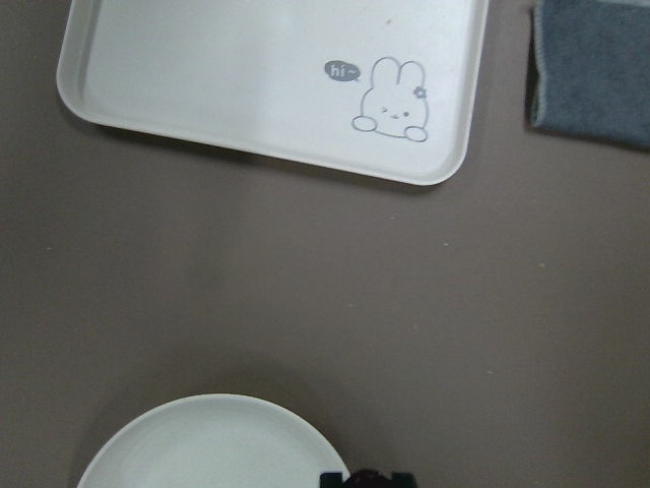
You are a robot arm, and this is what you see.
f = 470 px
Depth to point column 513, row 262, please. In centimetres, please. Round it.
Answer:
roughly 37 centimetres
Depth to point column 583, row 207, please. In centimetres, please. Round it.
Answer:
roughly 38 centimetres
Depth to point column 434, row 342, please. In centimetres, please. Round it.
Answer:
roughly 36 centimetres
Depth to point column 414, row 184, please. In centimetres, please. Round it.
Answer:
roughly 37 centimetres
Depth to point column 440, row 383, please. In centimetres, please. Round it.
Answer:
roughly 36 centimetres
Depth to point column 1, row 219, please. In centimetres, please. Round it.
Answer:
roughly 34 centimetres
